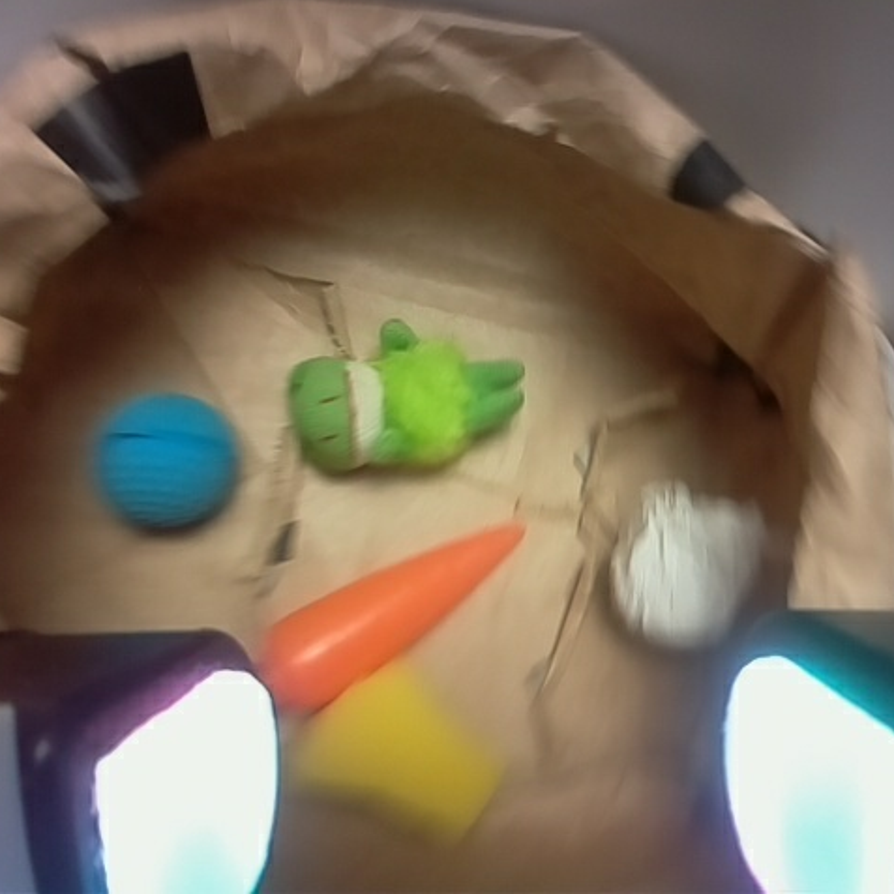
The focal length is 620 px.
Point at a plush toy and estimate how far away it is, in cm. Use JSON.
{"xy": [403, 405], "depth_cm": 20.2}
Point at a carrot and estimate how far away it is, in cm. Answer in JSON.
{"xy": [394, 610], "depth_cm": 20.2}
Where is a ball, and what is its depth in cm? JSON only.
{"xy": [169, 460], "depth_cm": 17.9}
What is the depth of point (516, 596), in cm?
22.7
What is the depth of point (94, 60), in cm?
13.7
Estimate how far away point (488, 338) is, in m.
0.25
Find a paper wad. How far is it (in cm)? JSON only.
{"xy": [683, 555], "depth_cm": 18.7}
